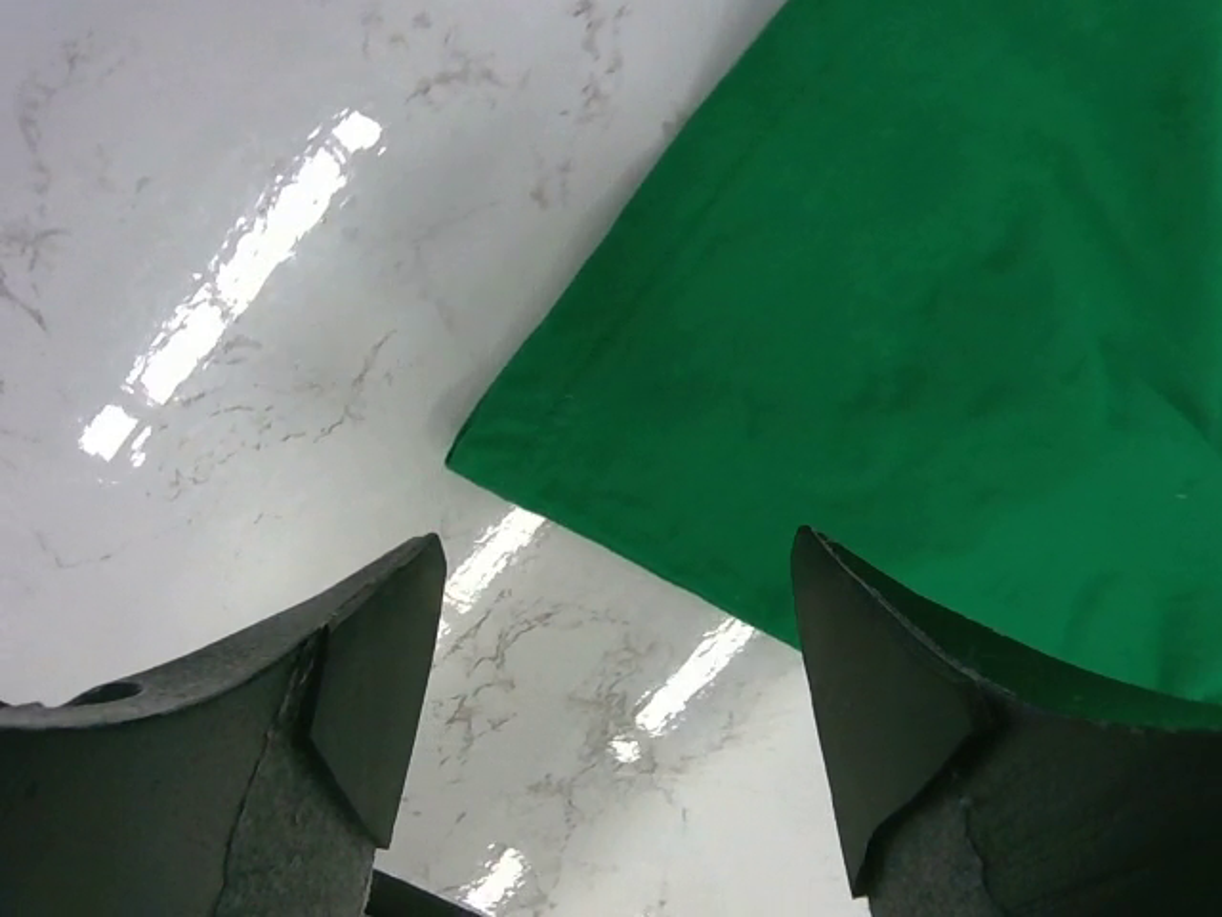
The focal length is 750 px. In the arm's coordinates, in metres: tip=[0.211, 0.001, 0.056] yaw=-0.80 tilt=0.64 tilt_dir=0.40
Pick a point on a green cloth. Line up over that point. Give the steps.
Green cloth: at (898, 310)
Going straight down, the gripper lands at: (571, 489)
Offset right in the picture ≈ 0.087 m
Offset up in the picture ≈ 0.042 m
Picture right, in the arm's axes = (cos(yaw), sin(yaw)) = (cos(-0.80), sin(-0.80)) = (0.697, -0.717)
Picture up, in the arm's axes = (-sin(yaw), cos(yaw)) = (0.717, 0.697)
Move = offset right * picture right + offset up * picture up = 0.087 * (0.697, -0.717) + 0.042 * (0.717, 0.697) = (0.091, -0.033) m
New position = tip + move = (0.211, 0.001) + (0.091, -0.033) = (0.302, -0.032) m
Length of the move = sqrt(0.091^2 + (-0.033)^2) = 0.097 m
Lined up before moving (within 0.02 m)? 0.097 >= 0.02, so no
